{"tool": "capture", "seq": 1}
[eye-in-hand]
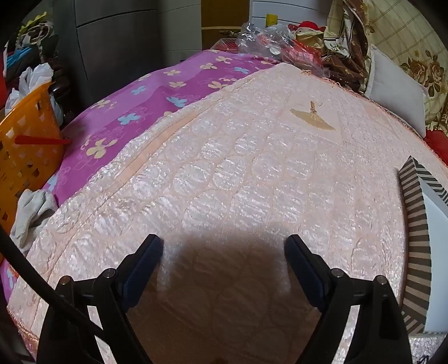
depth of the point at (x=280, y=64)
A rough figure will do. 16 inches
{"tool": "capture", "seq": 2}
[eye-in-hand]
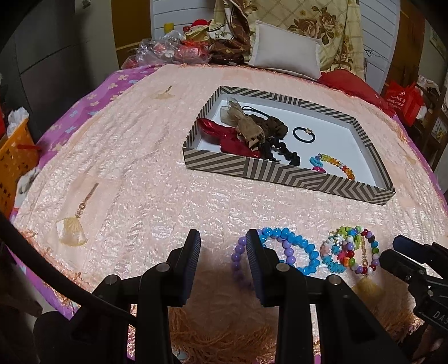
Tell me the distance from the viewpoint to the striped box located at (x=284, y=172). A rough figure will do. 8 inches
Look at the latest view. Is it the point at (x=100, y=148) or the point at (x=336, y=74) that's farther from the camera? The point at (x=336, y=74)
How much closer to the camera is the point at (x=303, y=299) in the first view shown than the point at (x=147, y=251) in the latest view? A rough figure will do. 3 inches
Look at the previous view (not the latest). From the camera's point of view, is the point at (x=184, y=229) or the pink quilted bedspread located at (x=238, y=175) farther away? The pink quilted bedspread located at (x=238, y=175)
